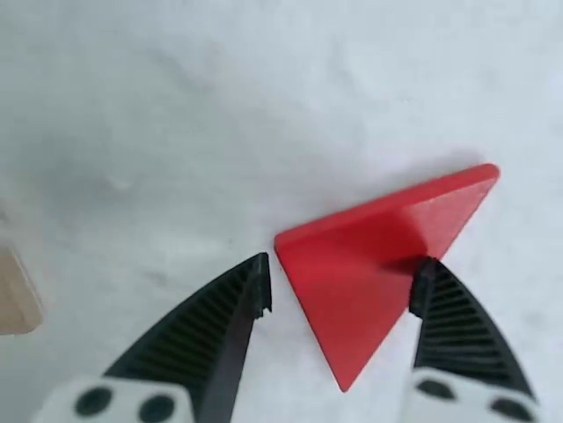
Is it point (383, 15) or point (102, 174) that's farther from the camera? Point (102, 174).
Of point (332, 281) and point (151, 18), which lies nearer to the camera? Point (151, 18).
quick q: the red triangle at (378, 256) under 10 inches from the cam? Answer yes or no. Yes.
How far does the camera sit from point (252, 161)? Approximately 4.8 inches.
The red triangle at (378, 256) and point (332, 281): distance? Approximately 0.7 inches.
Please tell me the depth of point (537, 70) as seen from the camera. Approximately 4.2 inches.
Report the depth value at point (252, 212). Approximately 5.1 inches.
